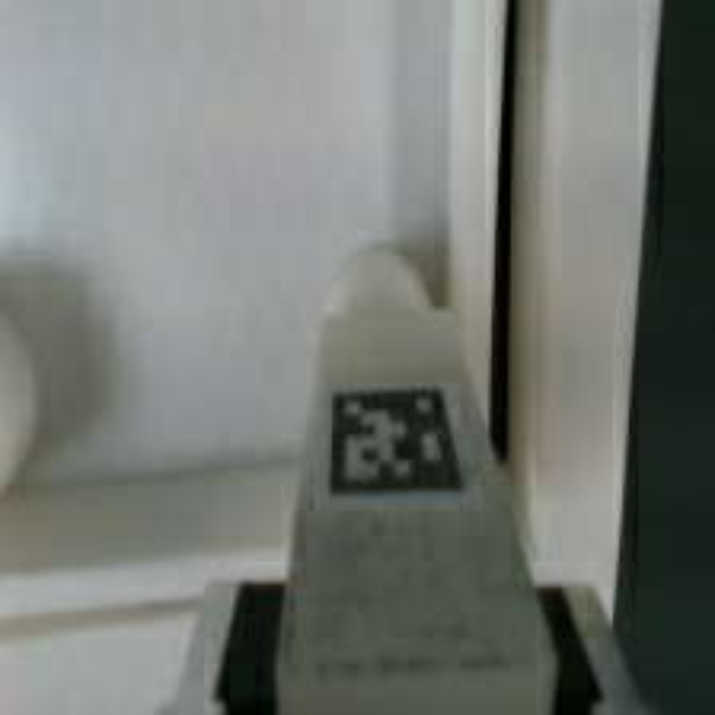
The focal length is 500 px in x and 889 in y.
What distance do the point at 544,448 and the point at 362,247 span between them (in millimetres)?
53

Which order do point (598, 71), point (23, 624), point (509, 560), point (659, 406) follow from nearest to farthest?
point (509, 560) → point (598, 71) → point (23, 624) → point (659, 406)

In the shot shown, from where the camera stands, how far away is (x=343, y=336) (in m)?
0.100

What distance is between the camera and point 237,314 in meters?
0.134

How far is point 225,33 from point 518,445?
0.091m

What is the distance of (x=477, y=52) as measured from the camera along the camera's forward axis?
0.333 feet

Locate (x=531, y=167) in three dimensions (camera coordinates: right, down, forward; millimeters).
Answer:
(37, -23, 110)

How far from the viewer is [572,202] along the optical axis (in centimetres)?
10.6

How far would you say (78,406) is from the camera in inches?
5.44

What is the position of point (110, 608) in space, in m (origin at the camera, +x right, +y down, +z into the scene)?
(-0.062, 0.035, 0.124)

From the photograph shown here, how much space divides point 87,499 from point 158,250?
4.3 cm

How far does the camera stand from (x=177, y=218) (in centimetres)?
12.9

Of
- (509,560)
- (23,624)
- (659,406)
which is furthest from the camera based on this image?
(659,406)

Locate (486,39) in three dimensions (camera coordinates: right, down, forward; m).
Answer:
(0.025, -0.035, 0.100)

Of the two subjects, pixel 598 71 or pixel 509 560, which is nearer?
pixel 509 560

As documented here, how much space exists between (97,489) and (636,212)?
14.0 cm

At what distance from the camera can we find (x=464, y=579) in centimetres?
6.0

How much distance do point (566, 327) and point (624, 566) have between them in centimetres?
7.2

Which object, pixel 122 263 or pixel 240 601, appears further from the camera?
pixel 122 263

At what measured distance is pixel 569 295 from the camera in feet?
0.361

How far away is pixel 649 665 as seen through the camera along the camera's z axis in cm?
16.7

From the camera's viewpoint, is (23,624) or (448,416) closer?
(448,416)

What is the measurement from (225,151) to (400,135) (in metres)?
0.044
